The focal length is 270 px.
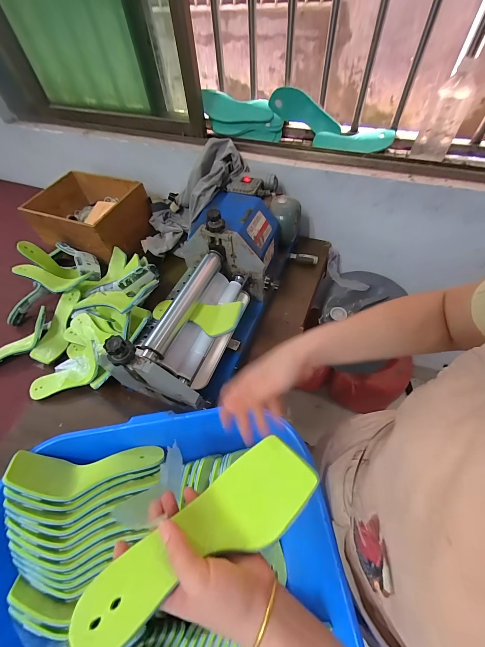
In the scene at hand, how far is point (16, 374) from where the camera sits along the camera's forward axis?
73.2cm

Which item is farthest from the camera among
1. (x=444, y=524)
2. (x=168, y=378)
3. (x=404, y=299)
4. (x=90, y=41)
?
(x=90, y=41)

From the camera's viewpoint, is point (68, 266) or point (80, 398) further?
point (68, 266)

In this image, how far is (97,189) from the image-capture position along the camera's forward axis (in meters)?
1.035

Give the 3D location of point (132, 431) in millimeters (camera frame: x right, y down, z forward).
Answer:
(-195, 192, 486)

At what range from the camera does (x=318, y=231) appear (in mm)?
951

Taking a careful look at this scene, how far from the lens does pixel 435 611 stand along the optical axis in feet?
0.516

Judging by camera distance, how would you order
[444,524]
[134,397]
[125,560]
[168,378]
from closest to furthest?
1. [444,524]
2. [125,560]
3. [168,378]
4. [134,397]

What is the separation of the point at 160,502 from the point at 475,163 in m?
1.058

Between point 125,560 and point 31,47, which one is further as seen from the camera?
point 31,47

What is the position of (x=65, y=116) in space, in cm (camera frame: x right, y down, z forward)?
(-64.2, -75.1, 99.3)

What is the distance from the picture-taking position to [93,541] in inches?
16.31

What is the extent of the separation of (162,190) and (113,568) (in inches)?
49.09

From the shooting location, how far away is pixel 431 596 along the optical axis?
16.2 cm

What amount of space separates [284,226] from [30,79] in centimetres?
100.0

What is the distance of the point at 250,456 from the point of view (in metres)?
0.299

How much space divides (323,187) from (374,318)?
0.629 meters

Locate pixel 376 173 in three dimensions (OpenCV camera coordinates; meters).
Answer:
(0.371, -0.415, 0.756)

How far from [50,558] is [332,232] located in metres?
1.024

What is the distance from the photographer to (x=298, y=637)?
0.217 meters

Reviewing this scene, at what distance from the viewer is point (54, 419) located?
668 millimetres

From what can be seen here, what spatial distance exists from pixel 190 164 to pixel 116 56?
36.6 centimetres

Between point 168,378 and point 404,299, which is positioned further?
point 168,378
